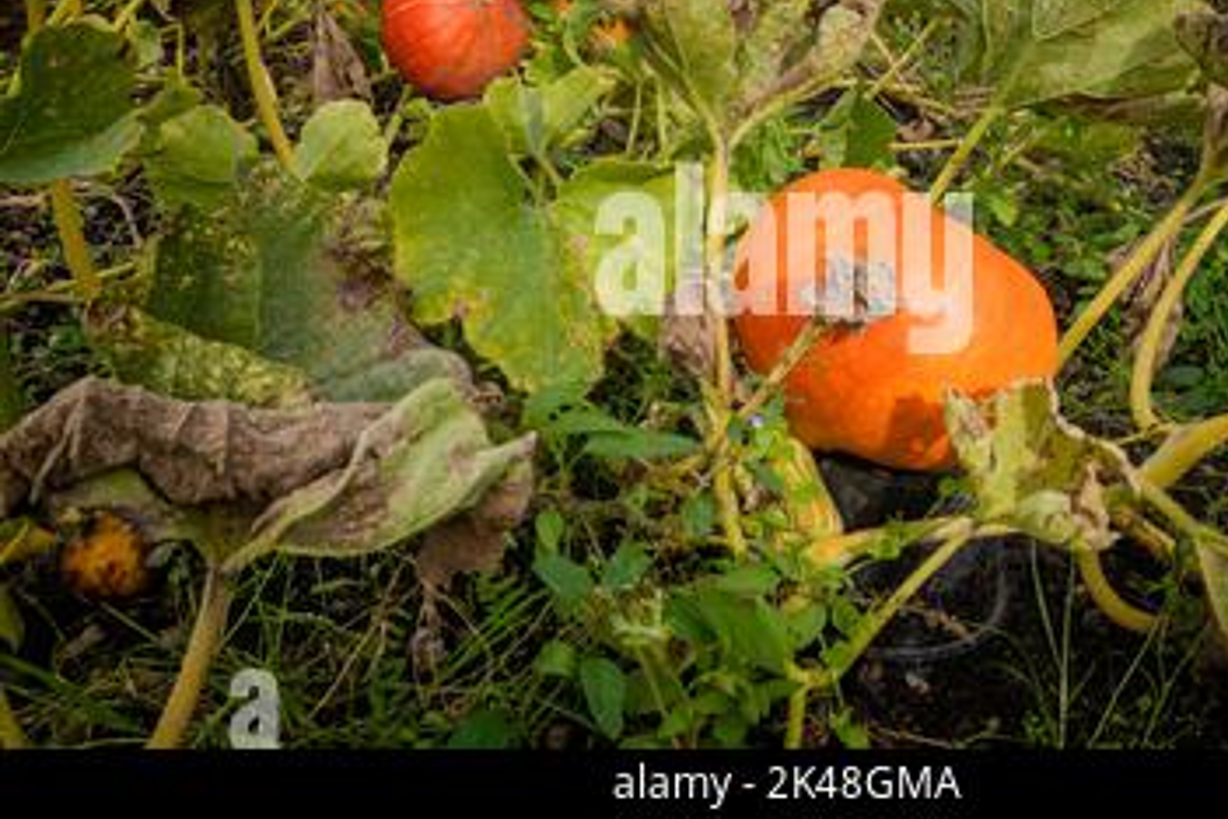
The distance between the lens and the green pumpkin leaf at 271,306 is 174.3 centimeters.
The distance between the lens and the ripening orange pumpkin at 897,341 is 180.5 centimeters.
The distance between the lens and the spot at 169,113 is 190.6 centimeters.
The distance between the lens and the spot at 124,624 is 175.3 centimeters.
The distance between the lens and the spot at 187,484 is 148.9 centimeters.
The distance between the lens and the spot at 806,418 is 183.6 centimeters.
